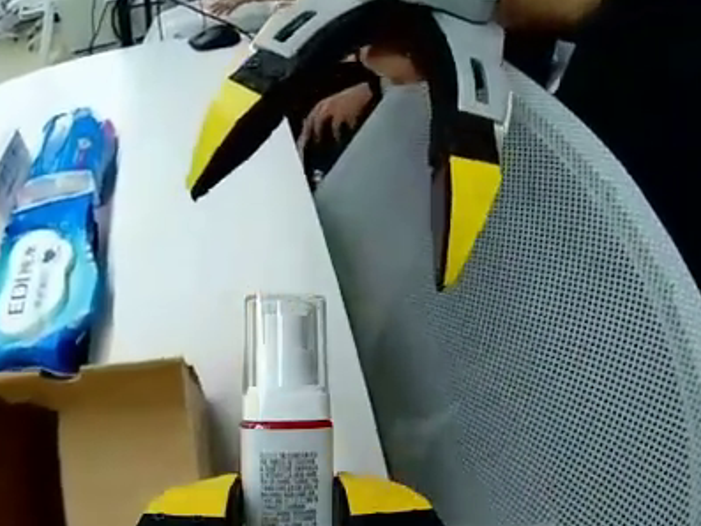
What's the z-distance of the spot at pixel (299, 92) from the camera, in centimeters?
15.0 cm.

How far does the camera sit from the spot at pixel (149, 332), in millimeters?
268 mm.

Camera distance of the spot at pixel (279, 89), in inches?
5.4 in.

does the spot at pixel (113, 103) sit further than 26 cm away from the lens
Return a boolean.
True

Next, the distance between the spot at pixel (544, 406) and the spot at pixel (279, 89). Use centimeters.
23.8 cm.

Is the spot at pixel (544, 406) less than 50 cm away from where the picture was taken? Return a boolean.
True

